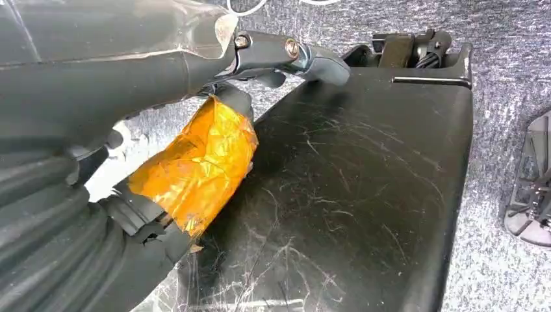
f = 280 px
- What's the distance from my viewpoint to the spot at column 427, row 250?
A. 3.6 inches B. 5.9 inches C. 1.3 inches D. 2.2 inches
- D. 2.2 inches
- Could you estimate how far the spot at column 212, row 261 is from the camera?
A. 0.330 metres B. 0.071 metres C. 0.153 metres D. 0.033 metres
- B. 0.071 metres
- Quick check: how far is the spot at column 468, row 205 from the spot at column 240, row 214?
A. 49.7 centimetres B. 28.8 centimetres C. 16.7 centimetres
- B. 28.8 centimetres
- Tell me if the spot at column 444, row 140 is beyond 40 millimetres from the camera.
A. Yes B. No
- A. Yes
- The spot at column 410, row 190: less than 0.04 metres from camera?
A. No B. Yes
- A. No
